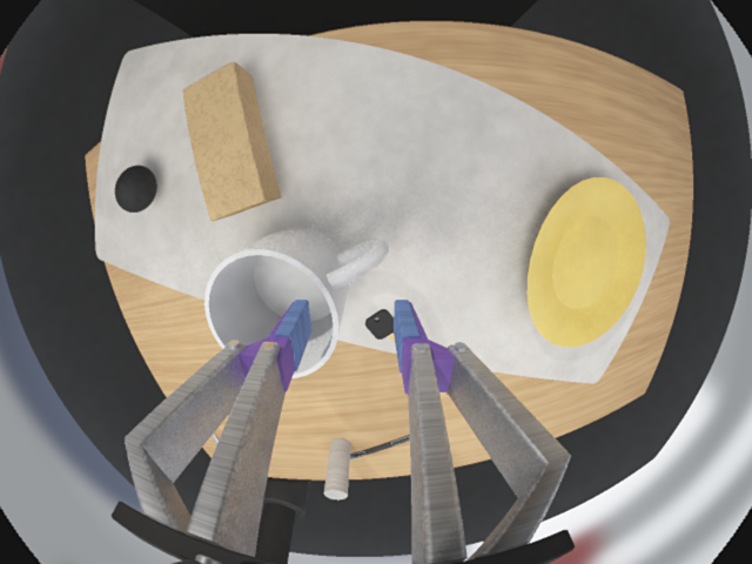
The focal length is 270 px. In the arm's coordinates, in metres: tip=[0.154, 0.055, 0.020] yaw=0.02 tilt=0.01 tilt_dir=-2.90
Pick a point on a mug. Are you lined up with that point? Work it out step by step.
Mug: pixel (277, 283)
Where the gripper would land: (359, 271)
Offset right in the picture ≈ -0.067 m
Offset up in the picture ≈ -0.009 m
Picture right, in the arm's axes = (cos(yaw), sin(yaw)) = (cos(0.02), sin(0.02)) = (1.000, 0.020)
Picture up, in the arm's axes = (-sin(yaw), cos(yaw)) = (-0.020, 1.000)
Move = offset right × picture right + offset up × picture up = -0.067 × (1.000, 0.020) + (-0.009) × (-0.020, 1.000) = (-0.067, -0.010) m
New position = tip + move = (0.154, 0.055) + (-0.067, -0.010) = (0.087, 0.045) m
Distance to move = √((-0.067)² + (-0.010)²) = 0.068 m
Lined up (within 0.02 m)? 0.068 ≥ 0.02, so no
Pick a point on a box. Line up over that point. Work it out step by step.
Box: pixel (229, 142)
Where the gripper would land: (359, 271)
Offset right in the picture ≈ -0.084 m
Offset up in the picture ≈ 0.103 m
Picture right, in the arm's axes = (cos(yaw), sin(yaw)) = (cos(0.02), sin(0.02)) = (1.000, 0.020)
Picture up, in the arm's axes = (-sin(yaw), cos(yaw)) = (-0.020, 1.000)
Move = offset right × picture right + offset up × picture up = -0.084 × (1.000, 0.020) + 0.103 × (-0.020, 1.000) = (-0.086, 0.101) m
New position = tip + move = (0.154, 0.055) + (-0.086, 0.101) = (0.068, 0.156) m
Distance to move = √((-0.086)² + 0.101²) = 0.133 m
Lined up before the move (within 0.02 m)? 0.133 ≥ 0.02, so no
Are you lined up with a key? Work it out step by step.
Key: pixel (381, 324)
Where the gripper would land: (359, 271)
Offset right in the picture ≈ 0.018 m
Offset up in the picture ≈ -0.046 m
Picture right, in the arm's axes = (cos(yaw), sin(yaw)) = (cos(0.02), sin(0.02)) = (1.000, 0.020)
Picture up, in the arm's axes = (-sin(yaw), cos(yaw)) = (-0.020, 1.000)
Move = offset right × picture right + offset up × picture up = 0.018 × (1.000, 0.020) + (-0.046) × (-0.020, 1.000) = (0.019, -0.046) m
New position = tip + move = (0.154, 0.055) + (0.019, -0.046) = (0.173, 0.009) m
Distance to move = √(0.019² + (-0.046)²) = 0.050 m
Lined up (within 0.02 m)? 0.050 ≥ 0.02, so no
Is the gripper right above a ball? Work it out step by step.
Ball: pixel (135, 188)
Where the gripper would land: (359, 271)
Offset right in the picture ≈ -0.182 m
Offset up in the picture ≈ 0.086 m
Picture right, in the arm's axes = (cos(yaw), sin(yaw)) = (cos(0.02), sin(0.02)) = (1.000, 0.020)
Picture up, in the arm's axes = (-sin(yaw), cos(yaw)) = (-0.020, 1.000)
Move = offset right × picture right + offset up × picture up = -0.182 × (1.000, 0.020) + 0.086 × (-0.020, 1.000) = (-0.184, 0.082) m
New position = tip + move = (0.154, 0.055) + (-0.184, 0.082) = (-0.030, 0.137) m
Distance to move = √((-0.184)² + 0.082²) = 0.201 m
Lined up (within 0.02 m)? 0.201 ≥ 0.02, so no
